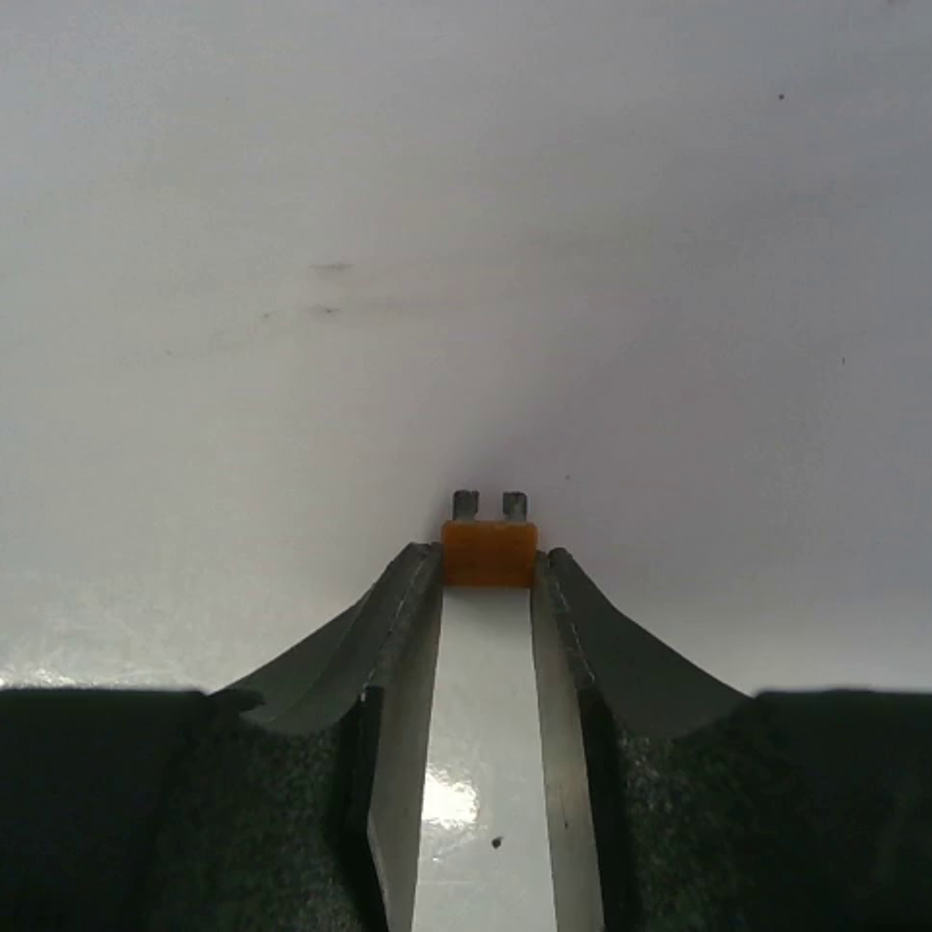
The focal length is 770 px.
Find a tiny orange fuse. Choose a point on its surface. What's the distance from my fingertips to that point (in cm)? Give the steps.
Where the fingertips would meet: pixel (471, 563), depth ≈ 14.9 cm
Tiny orange fuse: pixel (490, 550), depth ≈ 14.5 cm
Ahead = object depth - fingertip depth = 14.5 - 14.9 = -0.4 cm
Right of the fingertips ≈ 0.4 cm
Down from the fingertips ≈ -0.3 cm
Total distance = √(ahead² + right² + down²) = √((-0.4)² + 0.4² + (-0.3)²) = 0.6 cm
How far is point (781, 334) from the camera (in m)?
0.14
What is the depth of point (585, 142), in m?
0.14
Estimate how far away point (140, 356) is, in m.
0.14
